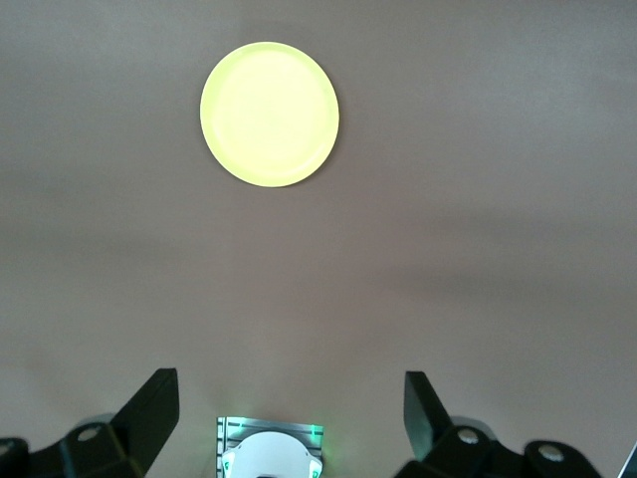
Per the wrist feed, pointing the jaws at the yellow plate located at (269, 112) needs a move up.
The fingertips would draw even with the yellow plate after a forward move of 0.38 m.
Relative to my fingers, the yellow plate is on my left.
